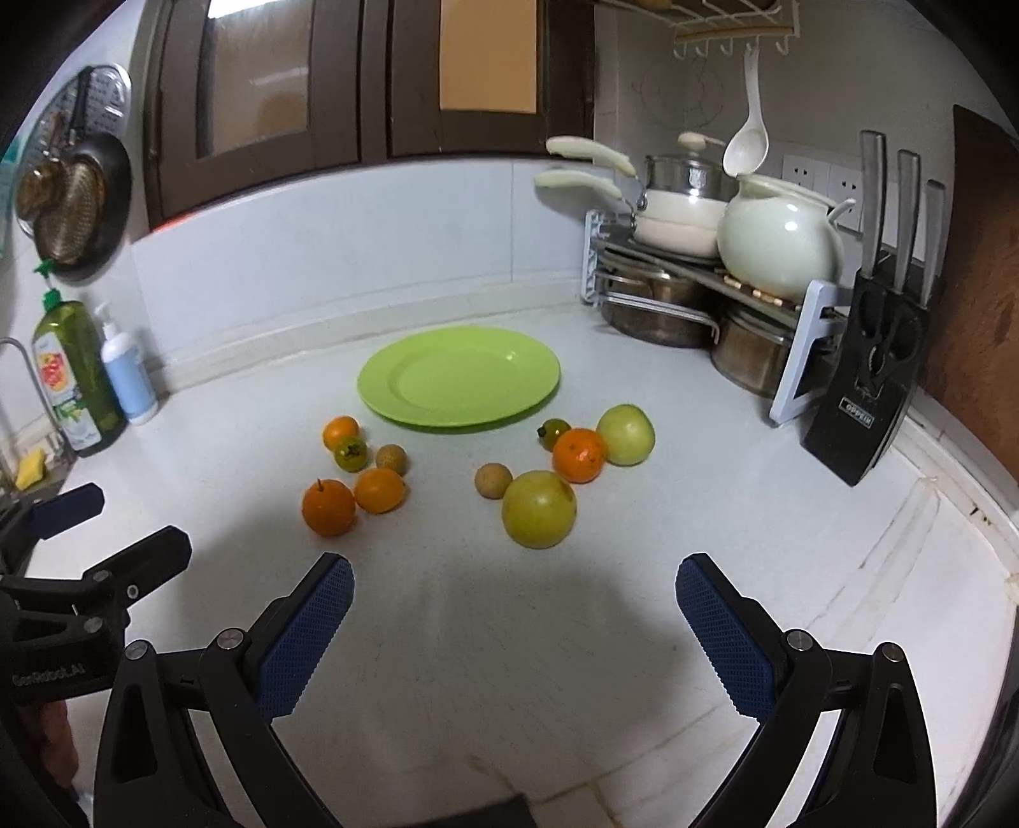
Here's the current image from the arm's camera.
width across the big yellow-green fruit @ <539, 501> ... 4.7 cm
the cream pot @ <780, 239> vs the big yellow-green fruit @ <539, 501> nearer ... the big yellow-green fruit
